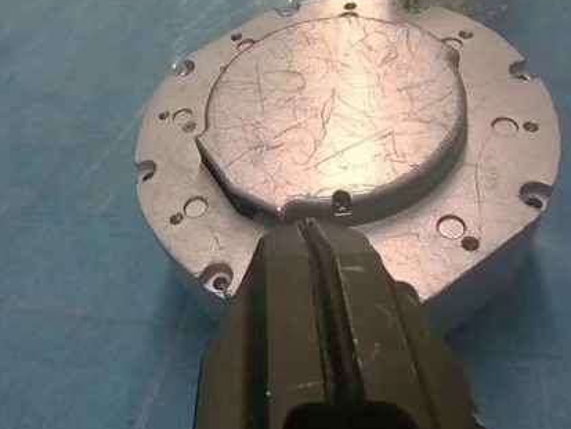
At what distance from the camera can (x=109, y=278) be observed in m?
0.16

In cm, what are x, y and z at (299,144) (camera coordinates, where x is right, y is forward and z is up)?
(0.3, 12.2, 1.6)

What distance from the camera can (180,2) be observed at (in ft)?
0.92

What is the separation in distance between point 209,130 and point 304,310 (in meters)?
0.07

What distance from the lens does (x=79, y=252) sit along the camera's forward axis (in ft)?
0.55

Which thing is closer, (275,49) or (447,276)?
(447,276)

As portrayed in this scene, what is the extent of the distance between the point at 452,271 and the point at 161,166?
0.07m

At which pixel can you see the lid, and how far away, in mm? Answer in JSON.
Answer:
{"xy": [347, 114], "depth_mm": 125}

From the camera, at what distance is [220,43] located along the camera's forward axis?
15.4 centimetres

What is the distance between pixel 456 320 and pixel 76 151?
0.15m

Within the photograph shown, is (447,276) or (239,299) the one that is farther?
(447,276)

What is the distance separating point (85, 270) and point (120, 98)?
93mm

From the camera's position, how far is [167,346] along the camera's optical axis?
0.14 m

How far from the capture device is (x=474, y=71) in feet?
0.45

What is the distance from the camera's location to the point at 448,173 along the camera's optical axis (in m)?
0.12

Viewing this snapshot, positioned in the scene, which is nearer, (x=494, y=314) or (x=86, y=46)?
(x=494, y=314)

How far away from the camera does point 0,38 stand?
29.7 centimetres

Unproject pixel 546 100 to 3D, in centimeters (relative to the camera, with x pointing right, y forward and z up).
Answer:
(6.1, 12.9, 2.7)
